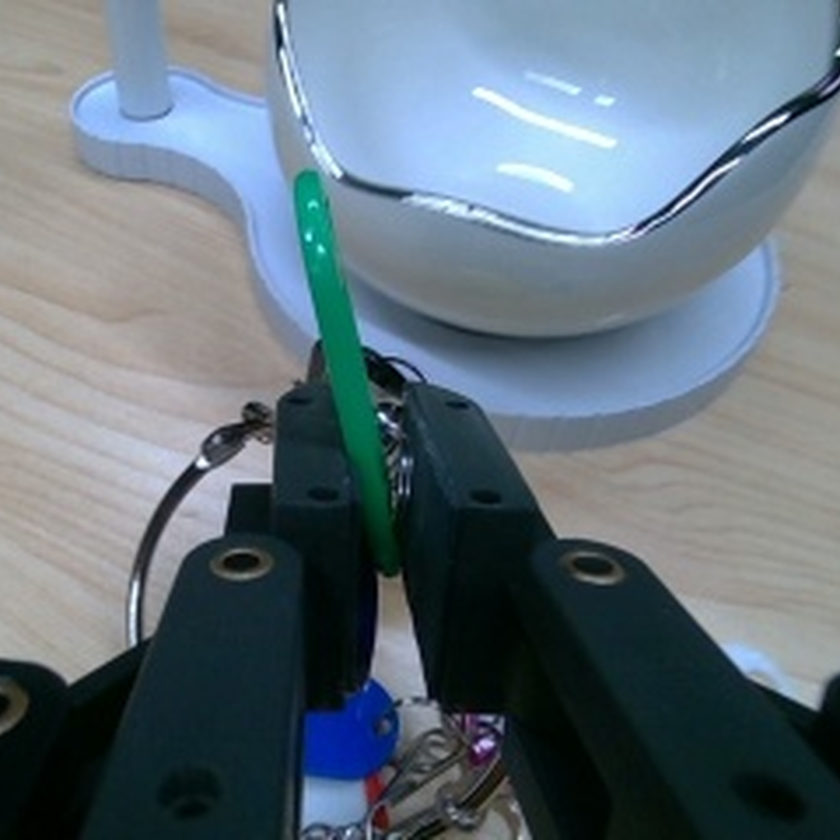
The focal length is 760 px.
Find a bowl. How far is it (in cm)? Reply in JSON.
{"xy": [561, 148], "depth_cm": 23.9}
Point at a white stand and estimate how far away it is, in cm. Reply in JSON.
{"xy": [582, 393], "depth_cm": 20.3}
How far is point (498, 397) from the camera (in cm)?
20.2
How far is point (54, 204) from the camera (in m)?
0.276
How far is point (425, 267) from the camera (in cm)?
17.2
